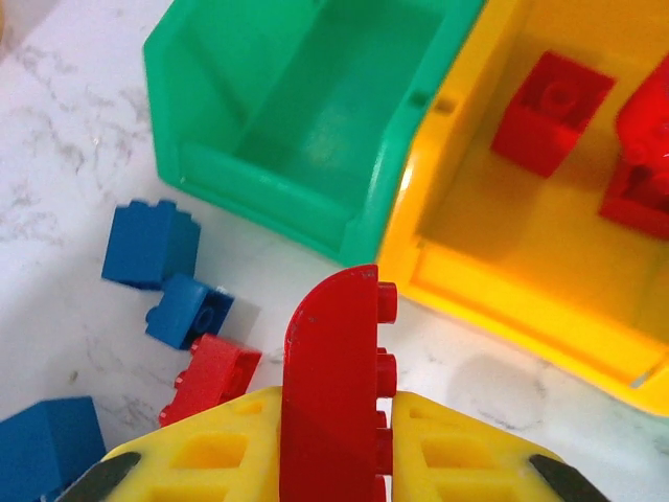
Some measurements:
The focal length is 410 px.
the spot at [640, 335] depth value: 14 cm
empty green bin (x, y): [303, 105]
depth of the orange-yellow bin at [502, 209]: 20 cm
